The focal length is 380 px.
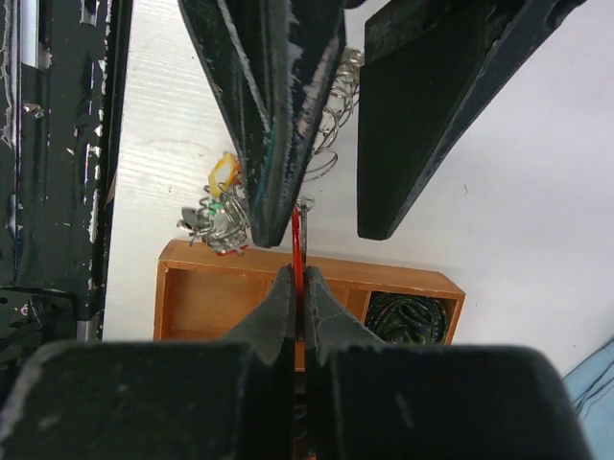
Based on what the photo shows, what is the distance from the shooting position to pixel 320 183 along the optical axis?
0.331 m

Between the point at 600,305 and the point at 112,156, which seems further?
the point at 600,305

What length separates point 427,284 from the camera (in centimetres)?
33.3

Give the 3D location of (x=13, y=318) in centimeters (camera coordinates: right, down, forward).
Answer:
(-25.8, 7.7, 32.6)

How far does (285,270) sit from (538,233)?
33.7cm

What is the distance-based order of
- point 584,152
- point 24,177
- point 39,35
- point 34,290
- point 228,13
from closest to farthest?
1. point 228,13
2. point 39,35
3. point 24,177
4. point 34,290
5. point 584,152

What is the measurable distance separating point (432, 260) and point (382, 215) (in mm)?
266

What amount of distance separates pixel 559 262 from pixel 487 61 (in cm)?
37.7

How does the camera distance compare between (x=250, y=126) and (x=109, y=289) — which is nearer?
(x=250, y=126)

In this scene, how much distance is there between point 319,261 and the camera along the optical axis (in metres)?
0.343

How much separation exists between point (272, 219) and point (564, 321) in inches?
17.19

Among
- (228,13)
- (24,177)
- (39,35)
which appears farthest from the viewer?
(24,177)

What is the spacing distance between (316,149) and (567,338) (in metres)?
0.356

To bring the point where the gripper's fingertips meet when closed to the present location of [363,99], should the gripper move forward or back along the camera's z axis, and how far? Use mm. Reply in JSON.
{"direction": "back", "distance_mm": 21}

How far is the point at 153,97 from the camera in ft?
0.969

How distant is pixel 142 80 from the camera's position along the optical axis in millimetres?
291

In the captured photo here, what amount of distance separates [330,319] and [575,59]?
372 millimetres

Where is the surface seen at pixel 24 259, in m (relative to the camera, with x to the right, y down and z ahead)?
(-0.240, 0.024, 0.315)

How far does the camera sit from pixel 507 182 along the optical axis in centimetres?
35.3

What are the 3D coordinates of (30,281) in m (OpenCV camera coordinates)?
(-0.240, 0.043, 0.321)

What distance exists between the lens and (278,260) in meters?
0.325

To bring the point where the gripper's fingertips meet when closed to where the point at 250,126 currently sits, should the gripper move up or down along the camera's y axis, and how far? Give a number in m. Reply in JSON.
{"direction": "up", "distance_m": 0.046}

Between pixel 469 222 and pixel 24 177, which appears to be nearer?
pixel 24 177

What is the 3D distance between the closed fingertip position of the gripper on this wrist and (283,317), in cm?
5.8

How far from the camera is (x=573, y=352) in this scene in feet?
1.387

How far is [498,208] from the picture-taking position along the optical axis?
360mm

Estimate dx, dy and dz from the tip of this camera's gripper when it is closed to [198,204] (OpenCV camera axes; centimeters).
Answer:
(-9.2, -4.0, 17.4)
